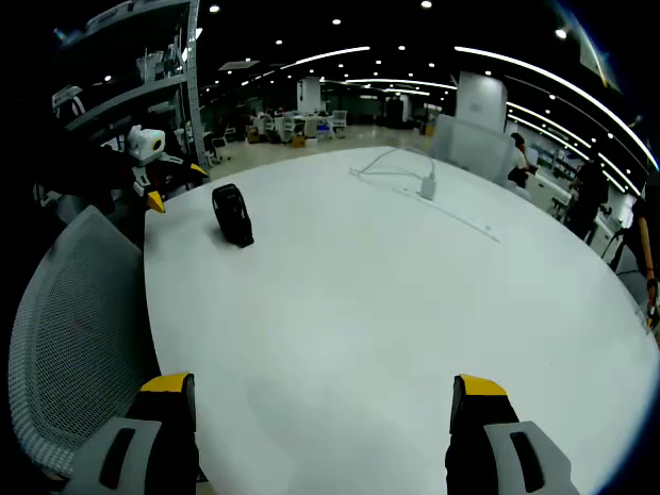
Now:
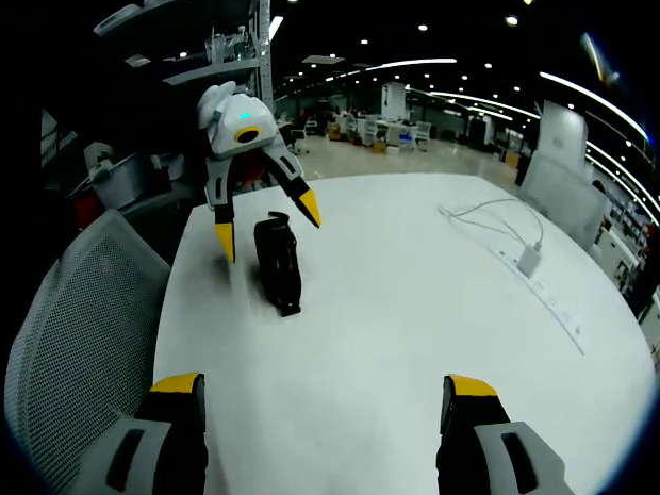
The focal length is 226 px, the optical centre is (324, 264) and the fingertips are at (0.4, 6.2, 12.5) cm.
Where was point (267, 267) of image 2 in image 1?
[226, 215]
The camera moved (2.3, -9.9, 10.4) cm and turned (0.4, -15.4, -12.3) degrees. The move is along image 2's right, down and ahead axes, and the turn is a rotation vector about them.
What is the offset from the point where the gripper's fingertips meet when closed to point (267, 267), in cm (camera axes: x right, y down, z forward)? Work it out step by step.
In image 1: (226, 215)
Lens distortion: too large to triangulate
Depth by eye: about 25.9 cm
Right of the camera: about -6.7 cm
Down from the camera: about 0.4 cm
Offset = (right, down, depth) - fingertips = (-6.7, 0.4, 25.9) - (0.4, 6.2, 12.5) = (-7.1, -5.8, 13.4) cm
Would closing now pinch that exact spot? no
